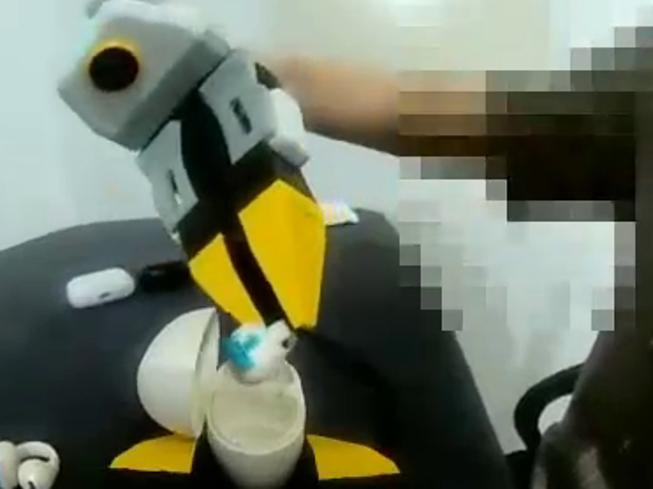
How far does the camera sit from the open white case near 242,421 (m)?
0.086 m.
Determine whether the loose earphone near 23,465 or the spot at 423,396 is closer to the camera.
the loose earphone near 23,465
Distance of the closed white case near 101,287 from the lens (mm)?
The depth is 254 mm.
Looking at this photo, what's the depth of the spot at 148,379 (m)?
About 0.084 m from the camera.
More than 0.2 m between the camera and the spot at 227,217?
no
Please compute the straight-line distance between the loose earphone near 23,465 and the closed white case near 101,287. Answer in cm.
Around 19.9 cm.
